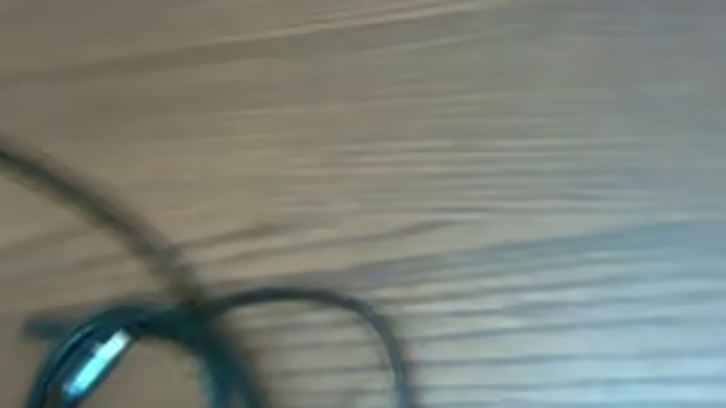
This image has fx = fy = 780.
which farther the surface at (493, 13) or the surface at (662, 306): the surface at (493, 13)
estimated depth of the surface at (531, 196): 30.8 centimeters
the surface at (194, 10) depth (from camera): 40.3 centimeters
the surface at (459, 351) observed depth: 29.4 centimeters
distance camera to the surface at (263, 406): 31.2 centimeters
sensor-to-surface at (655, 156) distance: 29.8 centimeters
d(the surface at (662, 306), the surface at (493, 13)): 14.6 centimeters
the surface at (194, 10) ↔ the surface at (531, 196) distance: 20.3 centimeters
